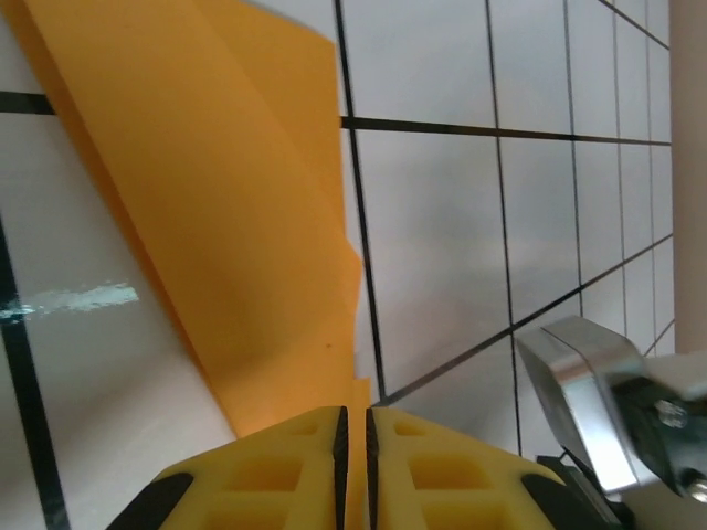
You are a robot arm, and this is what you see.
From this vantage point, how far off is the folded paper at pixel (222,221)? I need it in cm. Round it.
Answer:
It's 11cm away.
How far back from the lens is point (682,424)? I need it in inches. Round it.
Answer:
It's 4in away.
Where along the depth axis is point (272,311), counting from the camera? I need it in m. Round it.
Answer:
Point (272,311) sits about 0.12m away.
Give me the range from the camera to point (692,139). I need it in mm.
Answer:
Looks like 486mm.
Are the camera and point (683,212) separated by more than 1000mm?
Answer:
No
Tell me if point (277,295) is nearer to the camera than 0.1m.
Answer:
No
